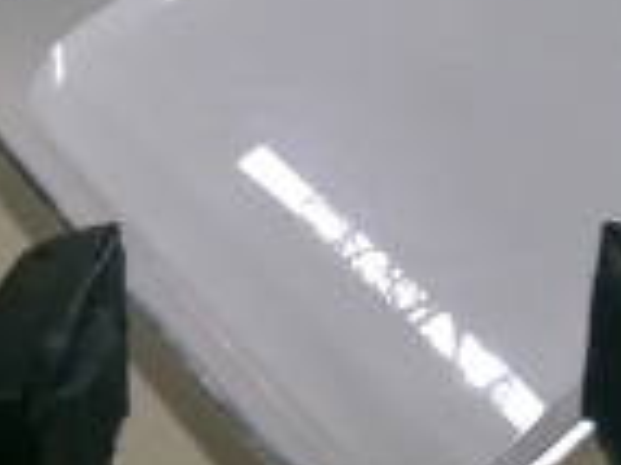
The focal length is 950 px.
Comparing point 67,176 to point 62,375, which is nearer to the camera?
point 62,375

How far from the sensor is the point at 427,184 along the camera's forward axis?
185 millimetres

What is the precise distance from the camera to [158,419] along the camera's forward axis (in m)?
0.17

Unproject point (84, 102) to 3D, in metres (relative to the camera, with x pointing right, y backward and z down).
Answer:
(-0.051, -0.210, -0.029)

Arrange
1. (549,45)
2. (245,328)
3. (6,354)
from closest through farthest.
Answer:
(6,354) < (245,328) < (549,45)

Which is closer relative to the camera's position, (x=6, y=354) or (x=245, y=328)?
(x=6, y=354)

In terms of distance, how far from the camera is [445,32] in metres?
0.20

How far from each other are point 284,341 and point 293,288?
11 mm

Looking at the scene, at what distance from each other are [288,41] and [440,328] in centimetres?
7.6

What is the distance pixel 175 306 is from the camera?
0.18 m

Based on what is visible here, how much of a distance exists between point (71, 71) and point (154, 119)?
0.03 meters

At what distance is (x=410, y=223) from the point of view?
7.14 inches

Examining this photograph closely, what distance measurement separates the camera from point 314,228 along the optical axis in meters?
0.18

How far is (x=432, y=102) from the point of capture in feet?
0.64

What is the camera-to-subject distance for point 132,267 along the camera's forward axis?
0.19 m

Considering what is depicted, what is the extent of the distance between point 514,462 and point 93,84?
0.403ft

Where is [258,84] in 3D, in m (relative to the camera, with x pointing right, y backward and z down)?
(-0.011, -0.204, -0.032)

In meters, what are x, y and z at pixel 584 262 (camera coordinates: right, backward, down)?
(0.049, -0.172, 0.006)

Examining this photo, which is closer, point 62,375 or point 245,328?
point 62,375

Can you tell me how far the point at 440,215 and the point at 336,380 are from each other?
0.125 ft

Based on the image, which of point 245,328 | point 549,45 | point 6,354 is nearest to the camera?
point 6,354

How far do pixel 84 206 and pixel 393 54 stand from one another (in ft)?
0.24

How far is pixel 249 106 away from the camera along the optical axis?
20.1 centimetres
